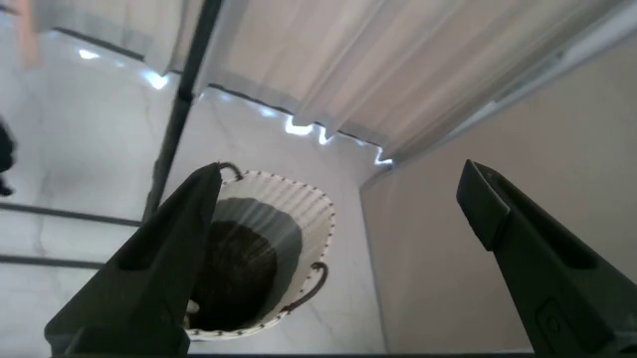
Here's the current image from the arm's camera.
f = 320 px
For this image, determine the depth of the surface at (x=264, y=215). Report lengths in metres.
Answer:
1.0 m.
Could you work out the distance between the surface at (x=264, y=215) and the surface at (x=542, y=48) (metres)?
Answer:
1.2 m.
What depth does the camera see the surface at (x=459, y=41) at (metres)?
Answer:
1.2 m.
hey which is further back, the surface at (x=233, y=311) or the surface at (x=209, y=78)
Answer:
The surface at (x=209, y=78).
Let me know the depth of the surface at (x=376, y=296). Report lengths in metres.
Answer:
1.4 m.
Camera-to-surface at (x=179, y=152) range (metres)?
Answer:
1.2 m.
What's the distance from my viewpoint to the surface at (x=542, y=48) (metres)?
Answer:
1.2 m.
